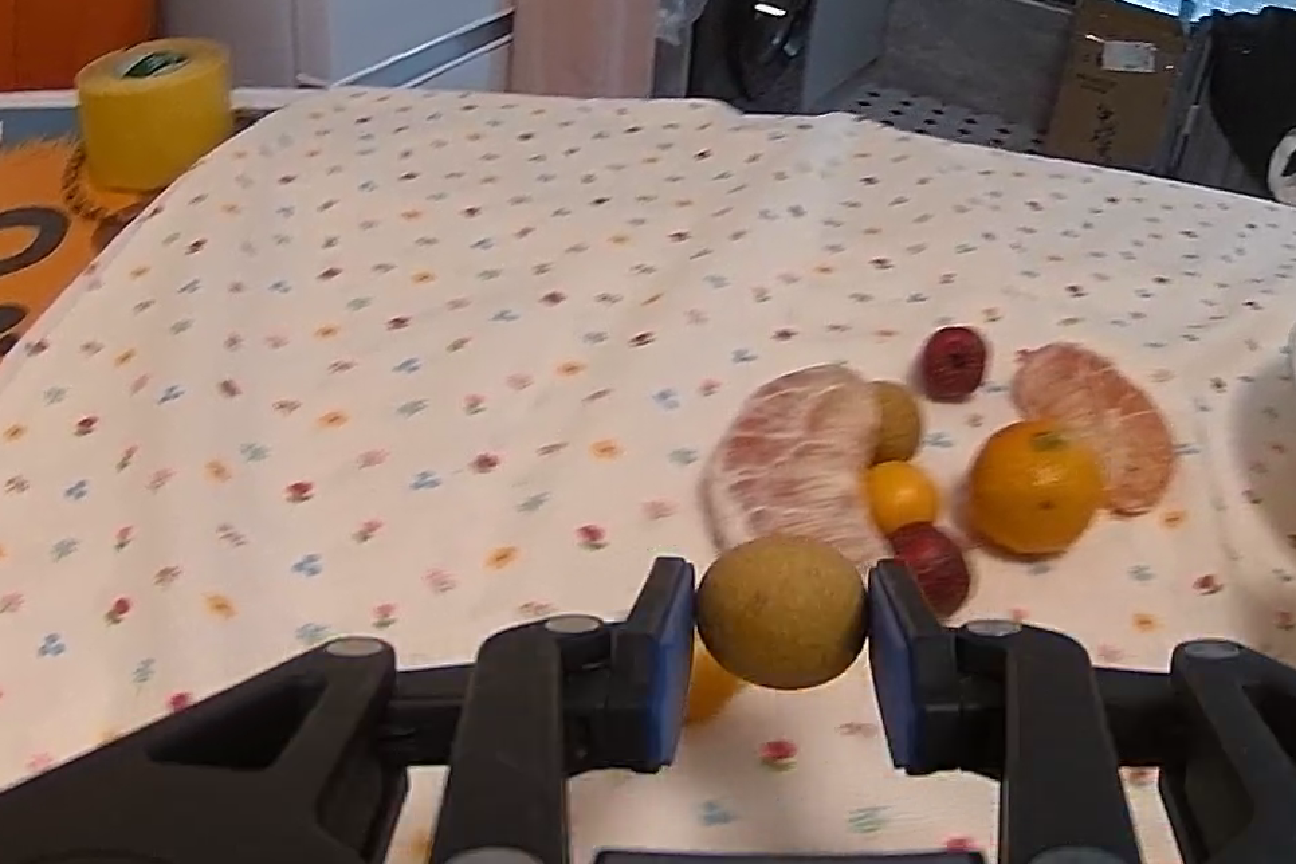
Operator: What is the direct line distance between the yellow tape roll near (152, 101) and the orange near (1032, 482)? (Unit: centimeters) Round it. Just the number.
Robot: 39
Operator: Checking: how far is the round brownish-green fruit near (778, 609) from my camera right now? (Unit: centimeters) Round it. Just the number.
Robot: 14
Operator: how wide would u say the orange near (1032, 482) is
(Unit: centimeters) Round it. Just the number.
Robot: 4
Operator: The orange near (1032, 482) and the smaller fruit near (957, 354): which one is nearer to the camera?
Robot: orange
